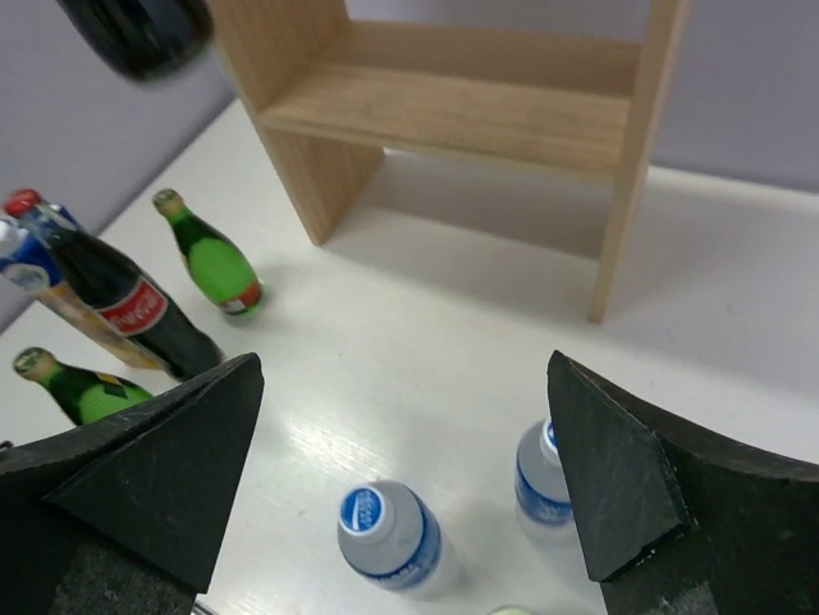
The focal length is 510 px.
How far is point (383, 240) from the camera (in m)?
0.696
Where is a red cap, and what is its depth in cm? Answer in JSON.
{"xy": [23, 199], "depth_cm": 39.9}
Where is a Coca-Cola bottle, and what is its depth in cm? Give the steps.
Pixel: (111, 285)
Opposite edges: (90, 306), (132, 261)
Span in the image = sqrt((132 - 90)**2 + (306 - 261)**2) = 62 px
Actual span ~ 5.6 cm
Depth = focal length * actual span / span in the image = 510 * 5.6 / 62 = 46.1 cm
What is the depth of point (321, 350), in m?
0.611
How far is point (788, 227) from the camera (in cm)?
59.7
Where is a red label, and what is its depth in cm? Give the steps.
Pixel: (141, 310)
Opposite edges: (114, 326), (159, 291)
Span in the image = sqrt((159 - 114)**2 + (326 - 291)**2) = 57 px
Actual span ~ 5.4 cm
Depth = focal length * actual span / span in the image = 510 * 5.4 / 57 = 48.3 cm
